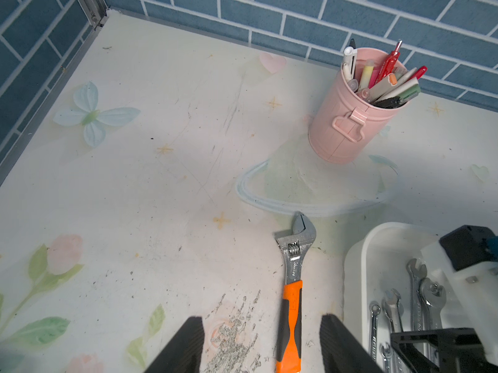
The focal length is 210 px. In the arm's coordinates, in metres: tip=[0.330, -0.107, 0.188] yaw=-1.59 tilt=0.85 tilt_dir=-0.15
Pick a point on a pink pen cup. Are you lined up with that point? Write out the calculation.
Pink pen cup: pixel (347, 122)
Going straight down, the gripper lands at: (240, 295)
Offset right in the image ~ 0.125 m
Offset up in the image ~ 0.193 m
Image right, in the arm's axes = (cos(yaw), sin(yaw)) = (cos(-1.59), sin(-1.59)) = (-0.019, -1.000)
Image up, in the arm's axes = (-sin(yaw), cos(yaw)) = (1.000, -0.019)
Move = offset right * image right + offset up * image up = 0.125 * (-0.019, -1.000) + 0.193 * (1.000, -0.019) = (0.191, -0.129) m
New position = tip + move = (0.330, -0.107) + (0.191, -0.129) = (0.521, -0.236) m
Length of the move = sqrt(0.191**2 + (-0.129)**2) = 0.230 m
Lined up (within 0.02 m)? 0.230 >= 0.02, so no
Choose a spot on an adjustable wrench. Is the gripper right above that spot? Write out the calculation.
Adjustable wrench: pixel (296, 244)
Going straight down, the gripper lands at: (240, 295)
Offset right in the image ~ 0.072 m
Offset up in the image ~ 0.058 m
Image right, in the arm's axes = (cos(yaw), sin(yaw)) = (cos(-1.59), sin(-1.59)) = (-0.019, -1.000)
Image up, in the arm's axes = (-sin(yaw), cos(yaw)) = (1.000, -0.019)
Move = offset right * image right + offset up * image up = 0.072 * (-0.019, -1.000) + 0.058 * (1.000, -0.019) = (0.057, -0.073) m
New position = tip + move = (0.330, -0.107) + (0.057, -0.073) = (0.387, -0.180) m
Length of the move = sqrt(0.057**2 + (-0.073)**2) = 0.093 m
Lined up (within 0.02 m)? 0.093 >= 0.02, so no
